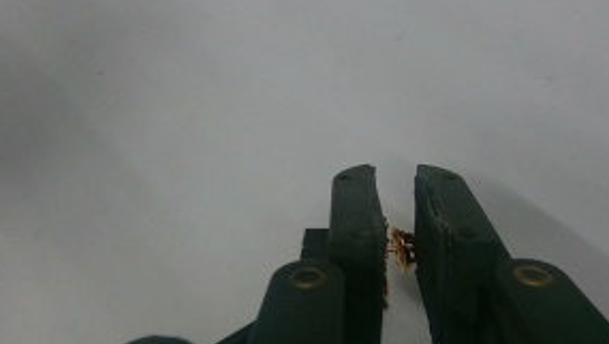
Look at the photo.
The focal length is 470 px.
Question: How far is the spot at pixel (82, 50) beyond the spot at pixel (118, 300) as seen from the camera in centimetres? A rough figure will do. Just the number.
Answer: 5

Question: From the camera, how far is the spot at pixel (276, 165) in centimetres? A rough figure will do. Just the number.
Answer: 14

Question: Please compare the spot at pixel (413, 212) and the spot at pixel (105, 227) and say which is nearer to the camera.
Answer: spot at pixel (413, 212)

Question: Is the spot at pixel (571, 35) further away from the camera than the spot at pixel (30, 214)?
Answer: No.

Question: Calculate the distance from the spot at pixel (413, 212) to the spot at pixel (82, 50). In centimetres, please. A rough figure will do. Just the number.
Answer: 16

